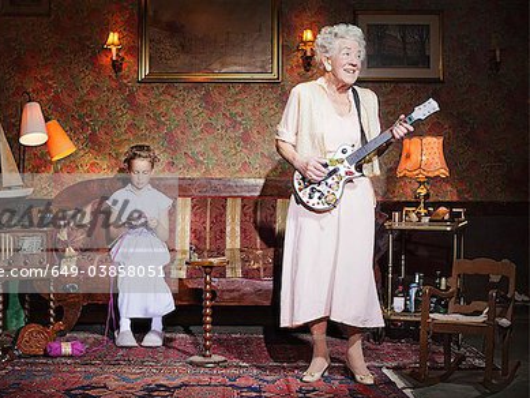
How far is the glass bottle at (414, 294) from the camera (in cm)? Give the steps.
Edge pixels: (417, 272), (411, 312)
Physical size ≈ 27.8 cm
Size in pixels = √((417 - 411)² + (312 - 272)²) = 40 px
Focal length ≈ 840 px
Distance = focal length × physical size / size in pixels = 840 × 27.8 / 40 = 583.8 cm
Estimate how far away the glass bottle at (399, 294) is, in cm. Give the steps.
Edge pixels: (398, 277), (398, 312)
Physical size ≈ 24.4 cm
Size in pixels = 312 - 277 = 35 px
Distance = focal length × physical size / size in pixels = 840 × 24.4 / 35 = 585.6 cm
